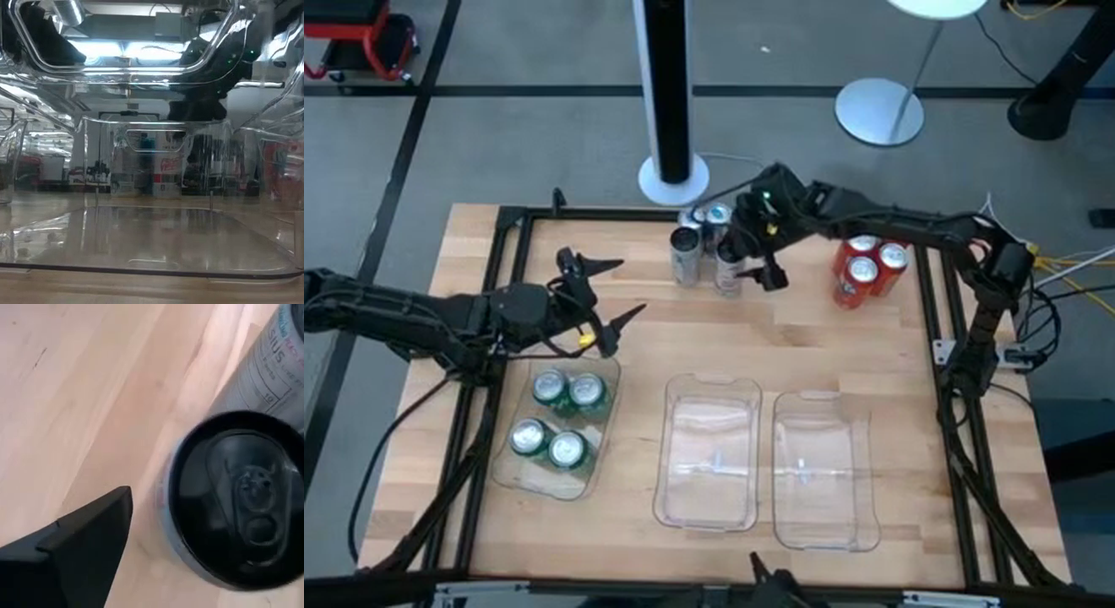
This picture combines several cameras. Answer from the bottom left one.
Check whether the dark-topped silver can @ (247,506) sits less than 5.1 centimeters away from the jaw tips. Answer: yep
